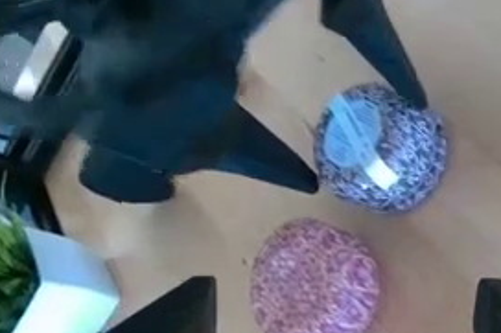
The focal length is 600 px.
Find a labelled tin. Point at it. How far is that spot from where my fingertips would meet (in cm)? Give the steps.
Where the fingertips would meet: pixel (354, 304), depth: about 10.9 cm
Labelled tin: pixel (382, 148), depth: about 27.1 cm
Ahead = object depth - fingertip depth = 27.1 - 10.9 = 16.2 cm
Right of the fingertips: about 2.8 cm
Down from the fingertips: about -4.3 cm
Total distance = sqrt(ahead^2 + right^2 + down^2) = sqrt(16.2^2 + 2.8^2 + (-4.3)^2) = 17.0 cm
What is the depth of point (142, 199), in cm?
43.0
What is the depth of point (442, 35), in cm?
31.1
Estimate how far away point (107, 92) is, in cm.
19.5
